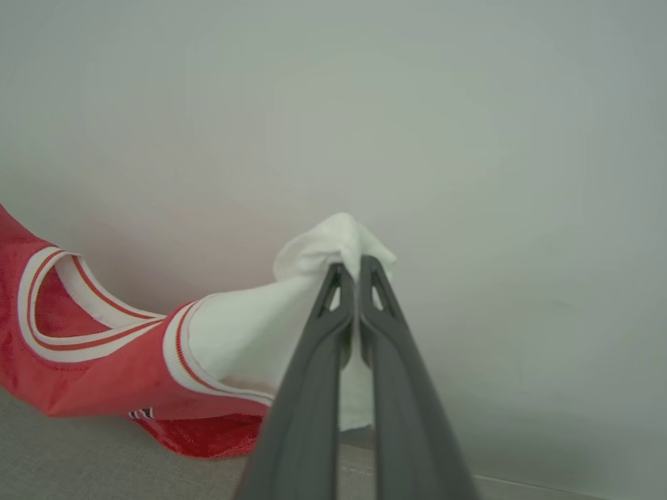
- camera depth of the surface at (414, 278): 11.1 in
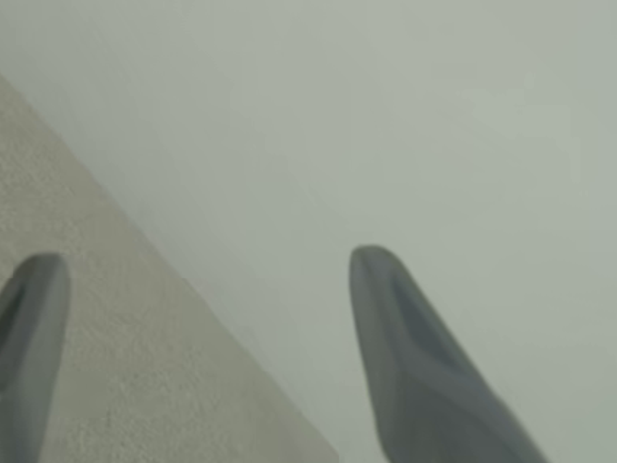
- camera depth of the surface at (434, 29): 24.3 in
